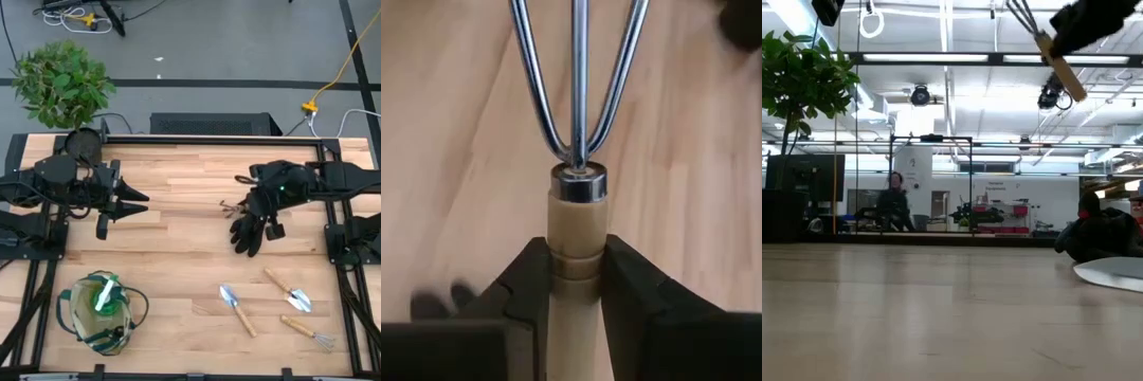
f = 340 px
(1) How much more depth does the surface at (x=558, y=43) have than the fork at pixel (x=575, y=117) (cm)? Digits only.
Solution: 34.2
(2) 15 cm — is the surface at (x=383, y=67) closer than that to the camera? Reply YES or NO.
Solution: NO
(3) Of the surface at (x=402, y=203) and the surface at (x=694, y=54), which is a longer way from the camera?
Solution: surface at (x=694, y=54)
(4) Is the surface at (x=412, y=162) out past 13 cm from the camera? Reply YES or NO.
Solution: YES
